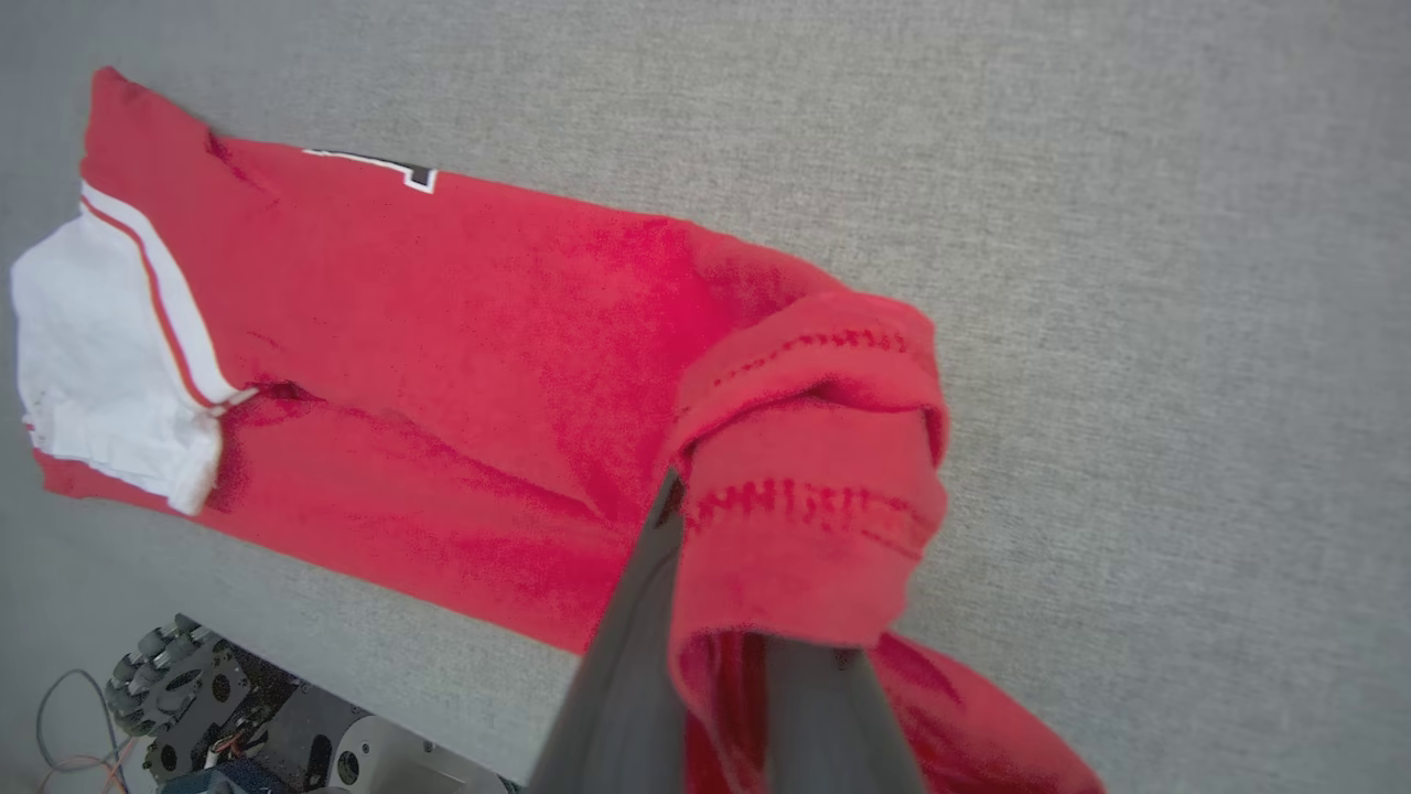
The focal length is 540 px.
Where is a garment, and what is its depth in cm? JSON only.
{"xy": [389, 362], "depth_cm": 18.6}
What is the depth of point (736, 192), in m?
0.17
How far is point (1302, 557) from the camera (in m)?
0.13
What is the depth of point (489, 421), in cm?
17.6
